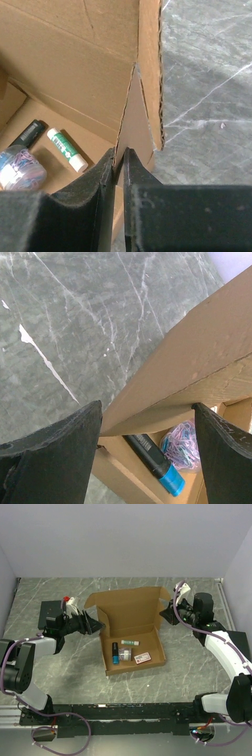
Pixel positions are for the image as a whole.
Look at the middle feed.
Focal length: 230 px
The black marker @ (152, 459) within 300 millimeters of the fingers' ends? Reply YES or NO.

YES

